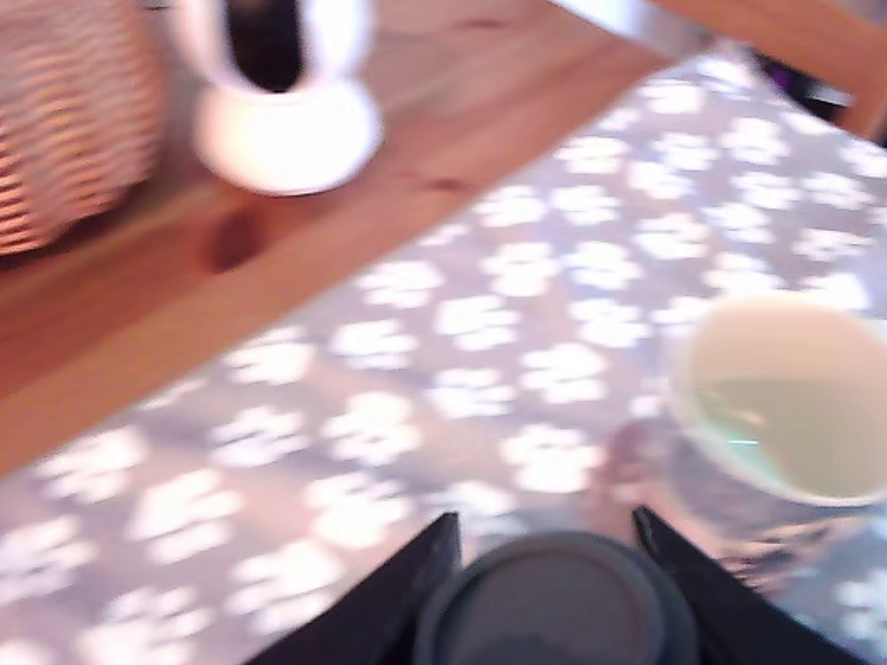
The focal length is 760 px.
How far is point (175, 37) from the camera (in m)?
0.465
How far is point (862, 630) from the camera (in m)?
0.272
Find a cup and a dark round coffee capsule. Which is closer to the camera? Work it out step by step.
Cup: at (800, 398), depth ≈ 28.5 cm
Dark round coffee capsule: at (552, 640), depth ≈ 8.4 cm
Depths: 8.4 < 28.5
Closer to the camera: dark round coffee capsule
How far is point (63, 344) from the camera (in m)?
0.319
